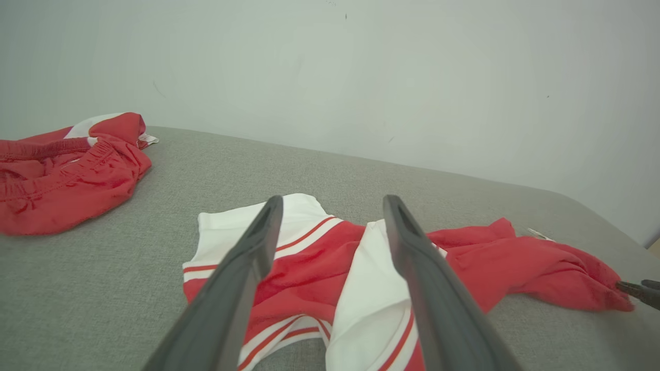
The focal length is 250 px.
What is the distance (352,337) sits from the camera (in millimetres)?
171

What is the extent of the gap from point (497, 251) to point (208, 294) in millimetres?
276

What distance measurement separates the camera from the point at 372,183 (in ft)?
1.316

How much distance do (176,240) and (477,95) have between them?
2.360 ft

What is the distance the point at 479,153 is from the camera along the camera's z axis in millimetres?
712

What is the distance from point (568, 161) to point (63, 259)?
3.600ft

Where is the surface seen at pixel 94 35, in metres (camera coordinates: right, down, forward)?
(-0.538, -0.367, 0.526)

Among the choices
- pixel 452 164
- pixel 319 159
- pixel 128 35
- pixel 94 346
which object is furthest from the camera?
pixel 452 164

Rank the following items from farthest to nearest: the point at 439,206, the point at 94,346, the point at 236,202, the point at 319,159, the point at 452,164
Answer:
the point at 452,164 > the point at 319,159 > the point at 439,206 > the point at 236,202 > the point at 94,346

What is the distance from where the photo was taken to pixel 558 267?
0.859 ft

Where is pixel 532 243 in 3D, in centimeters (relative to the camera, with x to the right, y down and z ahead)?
(21.8, 5.0, 26.6)

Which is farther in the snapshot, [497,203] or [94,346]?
[497,203]

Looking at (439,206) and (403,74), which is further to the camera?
(403,74)

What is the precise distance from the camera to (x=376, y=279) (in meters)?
0.205

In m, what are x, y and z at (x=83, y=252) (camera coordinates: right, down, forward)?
(-0.220, 0.049, 0.211)

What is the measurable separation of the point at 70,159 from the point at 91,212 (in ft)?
0.339

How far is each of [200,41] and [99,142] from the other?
38.9 centimetres

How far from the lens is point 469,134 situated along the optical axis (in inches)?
26.88

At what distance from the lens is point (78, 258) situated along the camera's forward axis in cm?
20.6

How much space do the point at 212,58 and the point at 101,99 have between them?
0.312 metres

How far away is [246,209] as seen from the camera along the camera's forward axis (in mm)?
273

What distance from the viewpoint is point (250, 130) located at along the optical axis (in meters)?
0.653

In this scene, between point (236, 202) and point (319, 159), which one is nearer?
point (236, 202)
